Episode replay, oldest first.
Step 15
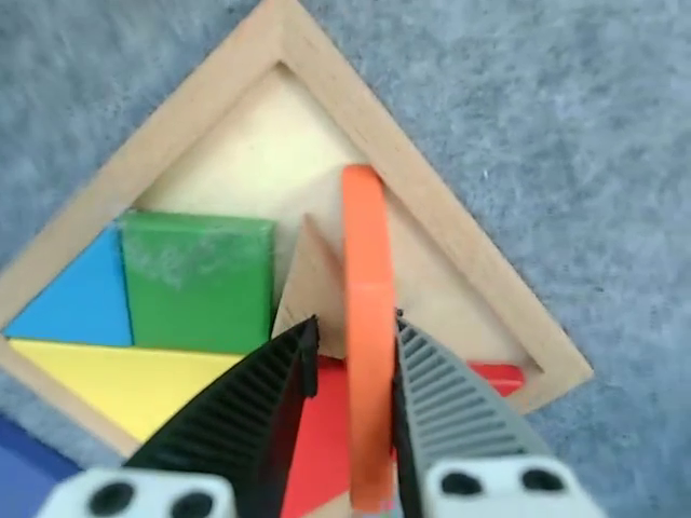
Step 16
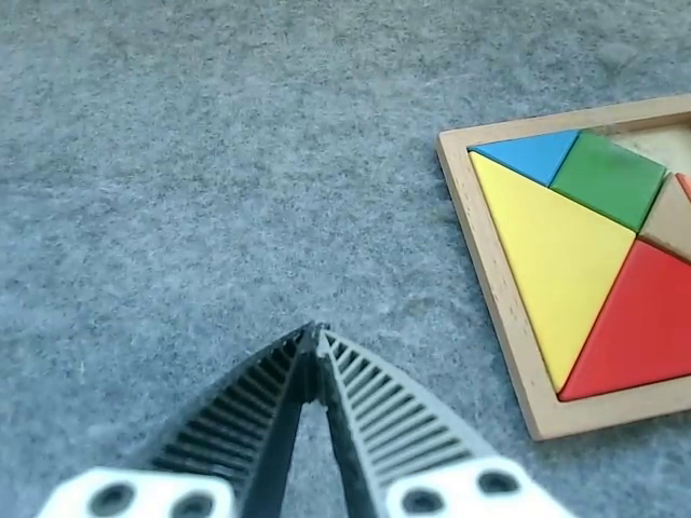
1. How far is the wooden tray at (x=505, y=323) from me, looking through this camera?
164 mm
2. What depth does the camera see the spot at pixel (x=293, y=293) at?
178 mm
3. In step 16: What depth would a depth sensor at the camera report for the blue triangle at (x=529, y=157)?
192 mm
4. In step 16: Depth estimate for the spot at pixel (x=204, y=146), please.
207 mm
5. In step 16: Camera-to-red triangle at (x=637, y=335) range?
161 mm
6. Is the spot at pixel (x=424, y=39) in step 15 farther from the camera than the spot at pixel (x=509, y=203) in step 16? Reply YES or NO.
NO
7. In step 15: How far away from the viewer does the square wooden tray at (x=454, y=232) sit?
113 mm
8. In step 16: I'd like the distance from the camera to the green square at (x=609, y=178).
187 mm
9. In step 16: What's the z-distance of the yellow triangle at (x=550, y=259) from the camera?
173 mm
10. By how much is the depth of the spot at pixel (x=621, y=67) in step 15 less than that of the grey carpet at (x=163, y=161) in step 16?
101 mm
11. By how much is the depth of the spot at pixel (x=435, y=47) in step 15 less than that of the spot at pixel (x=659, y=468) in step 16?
48 mm
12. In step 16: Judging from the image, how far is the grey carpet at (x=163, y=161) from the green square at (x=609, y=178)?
178 mm
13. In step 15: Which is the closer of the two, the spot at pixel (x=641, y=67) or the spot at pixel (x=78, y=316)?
The spot at pixel (x=641, y=67)
